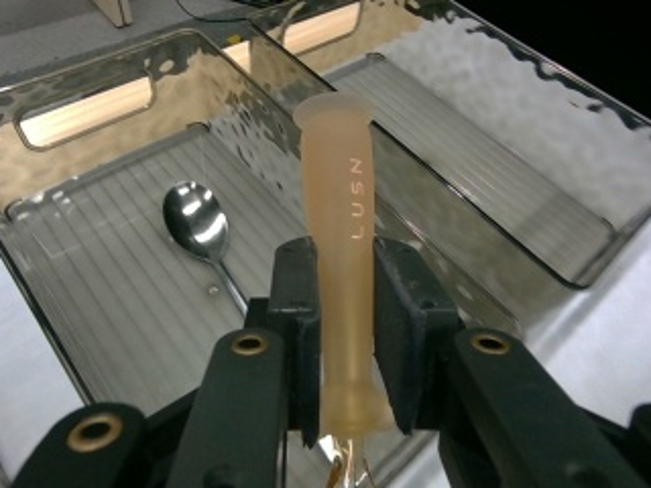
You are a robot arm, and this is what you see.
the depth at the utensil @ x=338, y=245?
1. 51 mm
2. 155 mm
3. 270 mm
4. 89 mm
4
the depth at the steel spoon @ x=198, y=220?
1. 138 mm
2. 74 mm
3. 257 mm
3
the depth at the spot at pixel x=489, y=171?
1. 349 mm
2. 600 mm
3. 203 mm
1
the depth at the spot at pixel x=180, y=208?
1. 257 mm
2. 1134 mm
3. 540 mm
1
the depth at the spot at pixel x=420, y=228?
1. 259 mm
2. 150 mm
1
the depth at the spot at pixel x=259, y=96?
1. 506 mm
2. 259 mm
2
